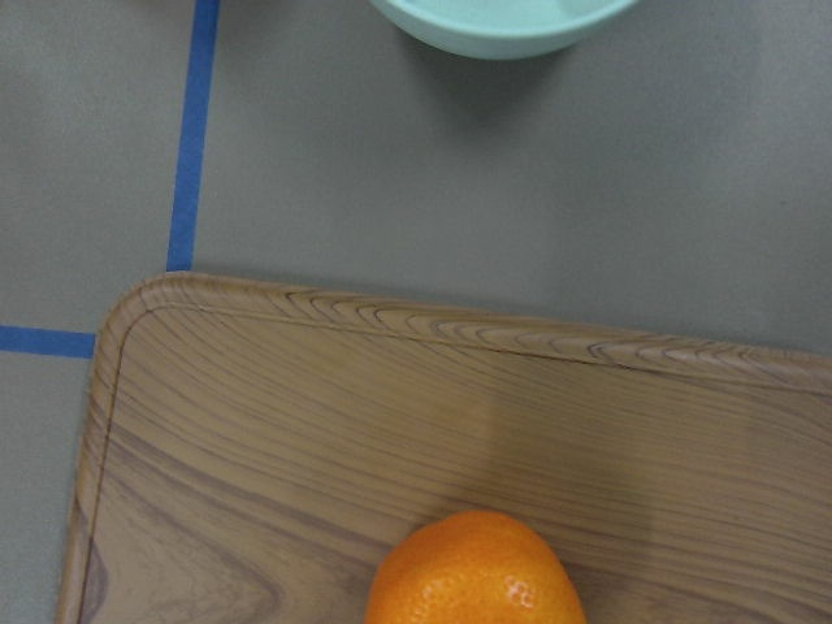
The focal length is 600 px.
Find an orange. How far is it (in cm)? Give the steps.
Location: (475, 566)
Endpoints: (378, 567), (562, 567)
Size in pixels = 562 − 378 = 184 px
Real size ≈ 5.9 cm
Distance = focal length × real size / size in pixels = 600 × 5.9 / 184 = 19.2 cm
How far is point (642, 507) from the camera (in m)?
0.215
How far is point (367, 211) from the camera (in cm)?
24.0
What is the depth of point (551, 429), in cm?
21.9
